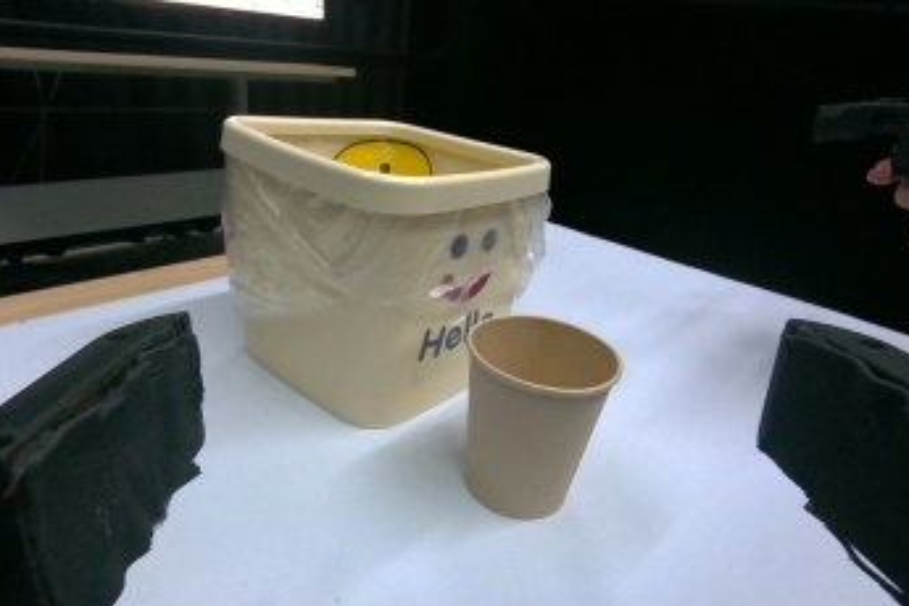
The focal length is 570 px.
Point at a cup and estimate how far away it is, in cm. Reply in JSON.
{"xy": [541, 414], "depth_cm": 24.4}
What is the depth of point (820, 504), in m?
0.076
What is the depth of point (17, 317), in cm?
41.1
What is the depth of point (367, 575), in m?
0.243
